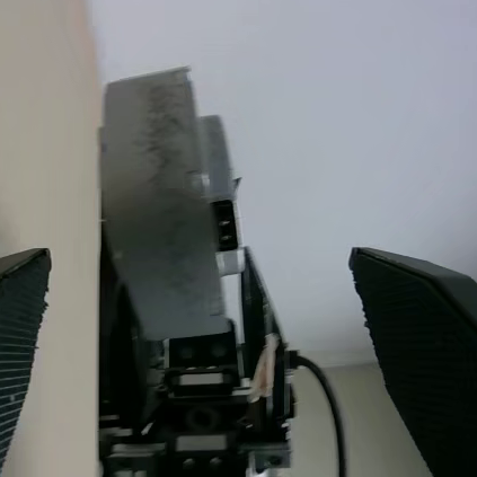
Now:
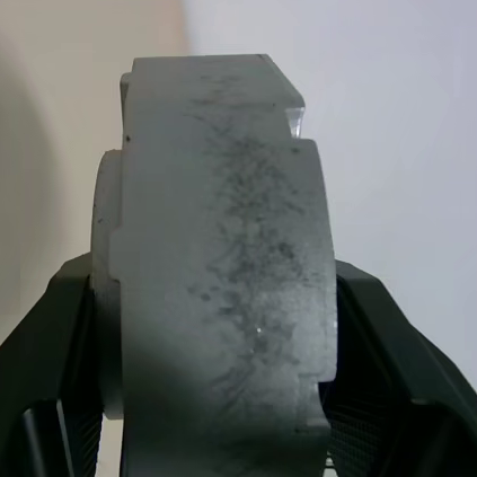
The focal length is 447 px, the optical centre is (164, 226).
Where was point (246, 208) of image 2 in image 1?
moved
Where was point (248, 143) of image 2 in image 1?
moved
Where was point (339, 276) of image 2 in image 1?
on the gripper
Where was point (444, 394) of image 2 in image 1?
on the gripper
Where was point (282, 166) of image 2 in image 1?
moved
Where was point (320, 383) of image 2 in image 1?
on the gripper
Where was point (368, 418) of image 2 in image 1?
on the gripper
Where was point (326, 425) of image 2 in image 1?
on the gripper
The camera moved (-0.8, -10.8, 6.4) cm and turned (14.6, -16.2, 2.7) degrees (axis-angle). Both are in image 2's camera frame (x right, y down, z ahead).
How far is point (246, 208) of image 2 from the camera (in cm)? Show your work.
Same point in image 1: it moved, so can't triangulate
Estimated depth ≈ 6.7 cm
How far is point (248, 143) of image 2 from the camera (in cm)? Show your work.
Same point in image 1: it moved, so can't triangulate
Estimated depth ≈ 7.3 cm
